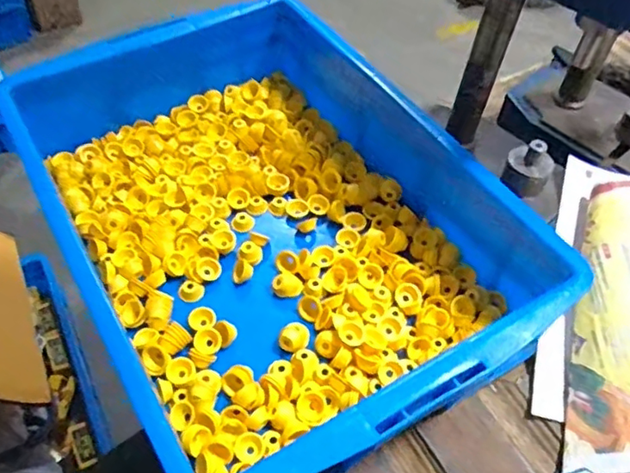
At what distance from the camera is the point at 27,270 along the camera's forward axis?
1.079m

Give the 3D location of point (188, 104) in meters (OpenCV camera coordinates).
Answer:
(-0.156, -0.159, 0.701)

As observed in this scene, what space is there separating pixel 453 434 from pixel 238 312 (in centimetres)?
22.2

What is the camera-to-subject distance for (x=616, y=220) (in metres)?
0.551

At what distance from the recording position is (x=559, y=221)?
58.4 cm

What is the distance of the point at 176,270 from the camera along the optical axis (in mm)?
556

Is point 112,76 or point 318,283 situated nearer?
point 318,283

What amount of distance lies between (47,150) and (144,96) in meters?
0.125

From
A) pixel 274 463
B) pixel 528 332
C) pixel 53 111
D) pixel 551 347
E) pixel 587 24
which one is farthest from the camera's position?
pixel 53 111

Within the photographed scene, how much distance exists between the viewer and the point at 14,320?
2.708 feet

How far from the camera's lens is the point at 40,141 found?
0.607 metres

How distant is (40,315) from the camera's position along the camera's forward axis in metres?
1.053

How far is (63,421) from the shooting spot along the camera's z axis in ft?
3.001

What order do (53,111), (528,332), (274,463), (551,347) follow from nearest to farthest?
(274,463) → (528,332) → (551,347) → (53,111)

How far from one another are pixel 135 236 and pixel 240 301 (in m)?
0.130

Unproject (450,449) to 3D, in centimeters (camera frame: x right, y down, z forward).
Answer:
(11.4, 18.1, 47.9)

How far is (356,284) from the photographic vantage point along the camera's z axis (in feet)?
1.812

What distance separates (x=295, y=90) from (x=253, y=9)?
0.338 feet

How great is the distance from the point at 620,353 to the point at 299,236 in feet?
1.041

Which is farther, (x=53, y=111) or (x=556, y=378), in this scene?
(x=53, y=111)

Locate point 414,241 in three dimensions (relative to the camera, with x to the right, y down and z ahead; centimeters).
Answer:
(10.0, 0.6, 58.7)

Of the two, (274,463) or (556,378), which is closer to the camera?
(274,463)

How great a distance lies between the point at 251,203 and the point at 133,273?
0.485ft
